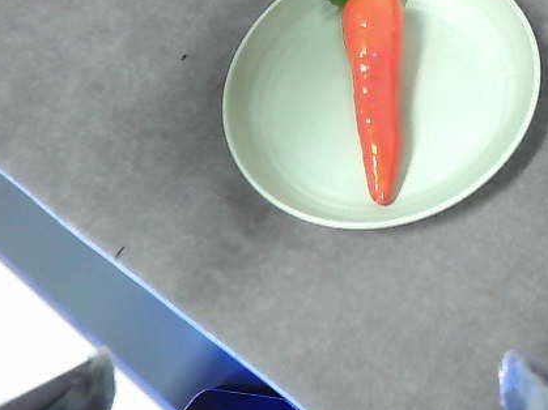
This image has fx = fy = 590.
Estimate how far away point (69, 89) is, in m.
0.46
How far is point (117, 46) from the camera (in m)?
0.47
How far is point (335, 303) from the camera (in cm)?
36.0
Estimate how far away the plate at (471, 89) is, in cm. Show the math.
Physical size ~ 19.8 cm
Edge pixels: (223, 132), (538, 60)
Size in pixels = sqrt((538 - 223)**2 + (132 - 60)**2) = 323 px
Distance = focal length * physical size / size in pixels = 590 * 19.8 / 323 = 36.2 cm
